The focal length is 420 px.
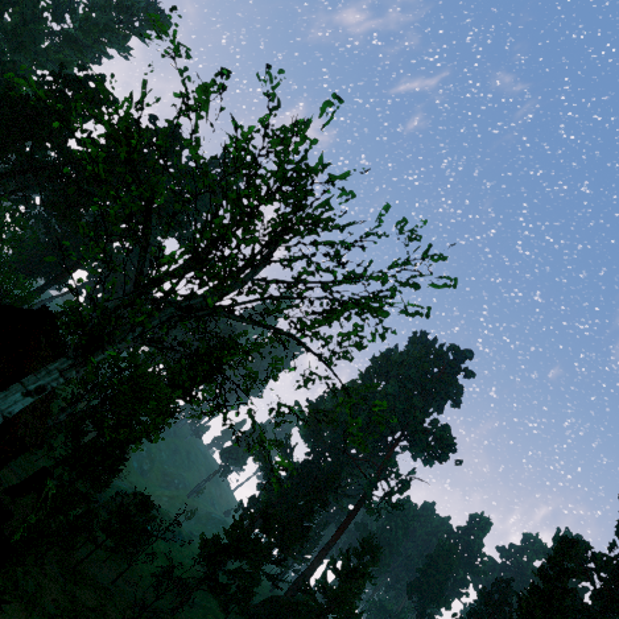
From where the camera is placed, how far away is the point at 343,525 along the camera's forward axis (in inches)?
2529

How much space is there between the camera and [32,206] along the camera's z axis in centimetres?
7527

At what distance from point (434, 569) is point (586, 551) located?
103 ft

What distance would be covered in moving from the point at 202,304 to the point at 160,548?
61.1 metres

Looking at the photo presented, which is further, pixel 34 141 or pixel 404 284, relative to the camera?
pixel 34 141

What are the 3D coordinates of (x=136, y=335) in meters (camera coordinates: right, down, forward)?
(-4.75, 0.78, 12.23)

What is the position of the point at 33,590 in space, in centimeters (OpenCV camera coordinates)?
(-1254, 1292, 1943)

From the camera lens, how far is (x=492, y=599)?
60864 millimetres

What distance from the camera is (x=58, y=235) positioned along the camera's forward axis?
77.8 meters

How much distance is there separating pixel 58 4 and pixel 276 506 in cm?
10045

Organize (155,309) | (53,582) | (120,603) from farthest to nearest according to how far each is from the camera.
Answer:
(120,603), (53,582), (155,309)

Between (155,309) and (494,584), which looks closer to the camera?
(155,309)

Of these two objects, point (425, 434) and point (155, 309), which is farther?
point (425, 434)

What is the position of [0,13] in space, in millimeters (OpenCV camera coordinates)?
(-54433, -52237, 86105)

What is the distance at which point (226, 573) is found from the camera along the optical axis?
116 ft

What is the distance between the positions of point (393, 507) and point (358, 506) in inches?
393

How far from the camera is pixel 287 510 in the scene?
210 feet

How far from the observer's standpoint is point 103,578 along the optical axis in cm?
3487

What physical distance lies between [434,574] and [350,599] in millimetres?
32395

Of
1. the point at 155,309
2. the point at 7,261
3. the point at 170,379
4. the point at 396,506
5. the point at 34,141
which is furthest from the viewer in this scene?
the point at 34,141

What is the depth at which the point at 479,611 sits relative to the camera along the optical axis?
189 ft

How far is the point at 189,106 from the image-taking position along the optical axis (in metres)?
11.0

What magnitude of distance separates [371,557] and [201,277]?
54858 millimetres
